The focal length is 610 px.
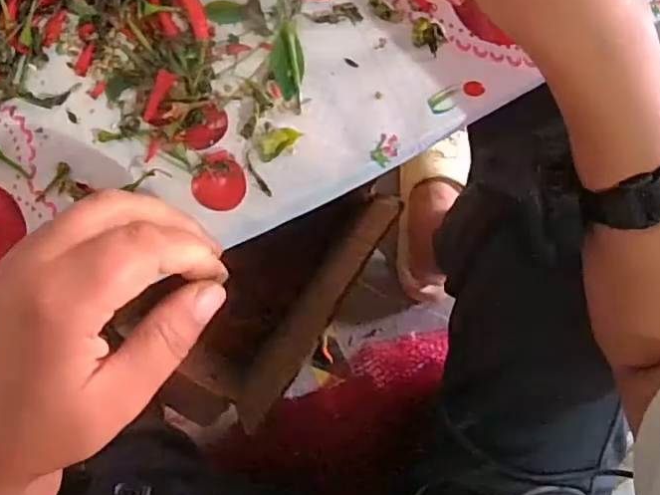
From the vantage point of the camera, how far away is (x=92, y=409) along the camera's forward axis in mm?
197

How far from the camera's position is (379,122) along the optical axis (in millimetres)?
280

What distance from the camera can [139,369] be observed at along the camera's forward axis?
207mm

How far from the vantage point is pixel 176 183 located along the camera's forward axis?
0.275m

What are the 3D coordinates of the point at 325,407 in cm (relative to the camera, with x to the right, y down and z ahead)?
(0.0, 14.8, 55.2)

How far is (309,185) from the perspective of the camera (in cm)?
27.9

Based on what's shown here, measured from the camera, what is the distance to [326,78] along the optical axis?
0.278 metres

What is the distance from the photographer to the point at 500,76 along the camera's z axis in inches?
11.10

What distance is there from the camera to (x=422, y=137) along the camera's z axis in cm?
28.3

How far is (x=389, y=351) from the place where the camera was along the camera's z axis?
23.62 inches
